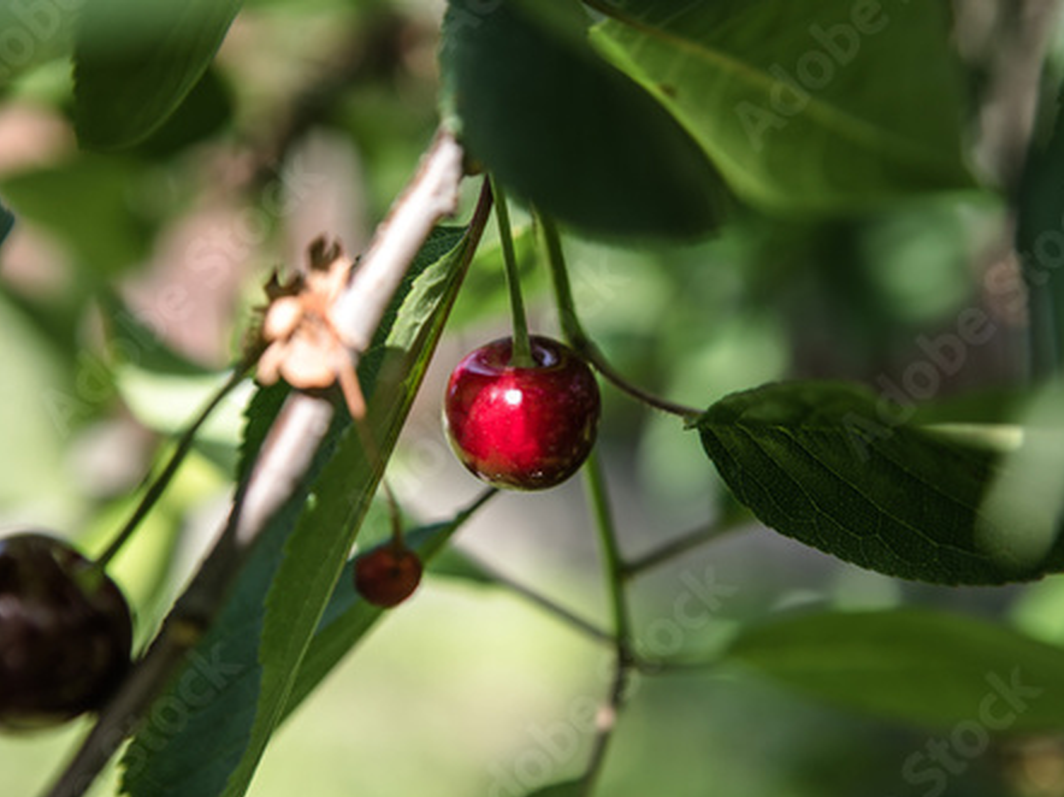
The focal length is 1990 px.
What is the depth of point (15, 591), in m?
0.239
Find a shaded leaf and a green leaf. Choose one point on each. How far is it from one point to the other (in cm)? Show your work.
Shaded leaf: at (359, 612), depth ≈ 27.5 cm
Green leaf: at (292, 567), depth ≈ 21.8 cm
Gap across the image ≈ 1.1 cm
Depth gap = 27.5 − 21.8 = 5.7 cm
Straight-line distance = √(gap across the image² + depth gap²) = √(1.1² + 5.7²) = 5.8 cm
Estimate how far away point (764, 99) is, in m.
0.259
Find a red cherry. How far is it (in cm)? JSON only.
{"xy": [523, 415], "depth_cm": 23.9}
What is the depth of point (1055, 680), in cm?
33.6
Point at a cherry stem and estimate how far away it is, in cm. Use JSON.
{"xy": [167, 470], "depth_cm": 22.6}
